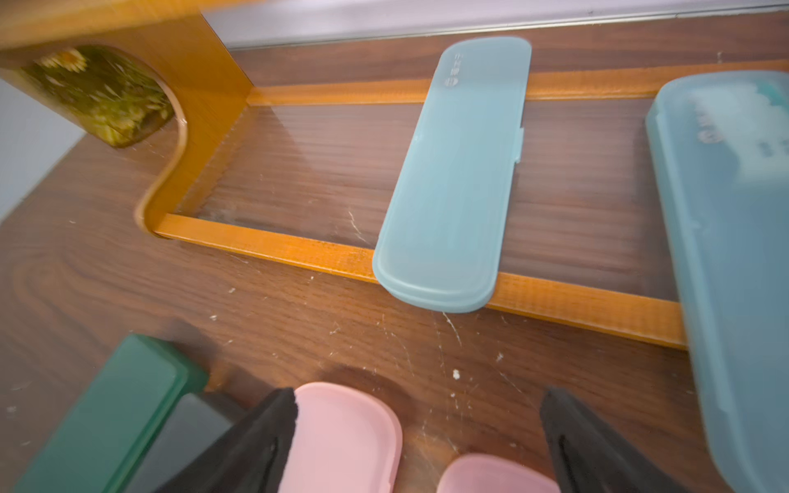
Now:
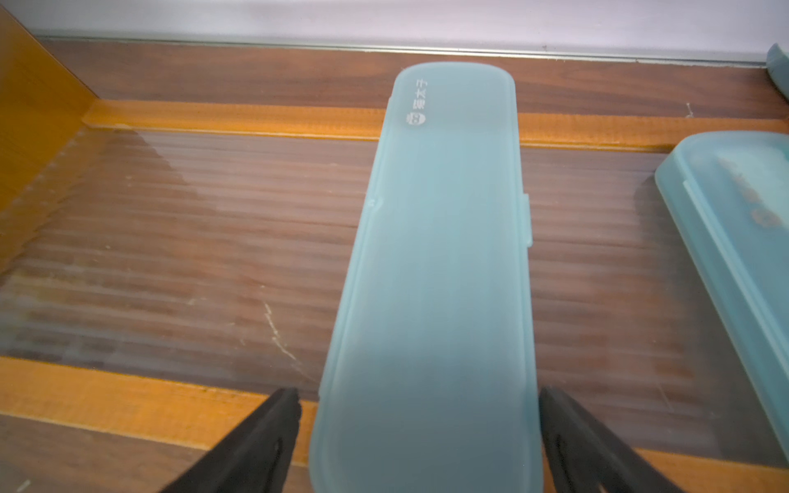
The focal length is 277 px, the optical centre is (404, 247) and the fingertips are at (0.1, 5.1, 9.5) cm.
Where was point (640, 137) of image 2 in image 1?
[640, 85]
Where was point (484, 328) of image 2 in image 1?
[478, 207]
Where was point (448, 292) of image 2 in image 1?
[458, 188]
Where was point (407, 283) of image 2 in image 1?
[433, 183]
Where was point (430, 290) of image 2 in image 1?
[447, 187]
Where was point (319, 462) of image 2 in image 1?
[375, 263]
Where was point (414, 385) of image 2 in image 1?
[431, 234]
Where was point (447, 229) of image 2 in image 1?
[463, 152]
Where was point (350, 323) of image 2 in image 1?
[397, 204]
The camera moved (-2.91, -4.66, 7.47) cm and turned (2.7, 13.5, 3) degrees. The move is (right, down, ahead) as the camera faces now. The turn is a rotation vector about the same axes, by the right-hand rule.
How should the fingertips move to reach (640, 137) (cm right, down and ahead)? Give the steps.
Same point in image 1: (640, 85)
Lens distortion: small
Without the rotation = (640, 85) rotated by (-2.7, -13.5, -3) degrees = (534, 115)
Shift in x = 534 - 640 = -106 px
Pixels from centre = 534 - 404 = 130 px
Depth = (focal length · move right - pixels from centre · move ahead) / shift = (277 · (-2.91) - 130 · 7.47) / (-106) = (-806.07 - 971.1) / (-106) = -1777.17 / (-106) = 16.8 cm
Right of the camera ≈ 14.2 cm
Down from the camera ≈ -6.3 cm
From the fingertips = (right, down, depth) - fingertips = (14.2, -6.3, 16.8) - (0.1, 5.1, 9.5) = (14.1, -11.4, 7.3) cm
Between the fingers? no
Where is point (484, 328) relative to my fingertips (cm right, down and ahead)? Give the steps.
Same point in image 1: (478, 207)
Lens distortion: small, but non-square pixels can throw off triangulation
Estimated depth ≈ 10.3 cm
Right of the camera ≈ 2.9 cm
Down from the camera ≈ 2.8 cm
From the fingertips = (right, down, depth) - fingertips = (2.9, 2.8, 10.3) - (0.1, 5.1, 9.5) = (2.8, -2.3, 0.8) cm
Between the fingers? no
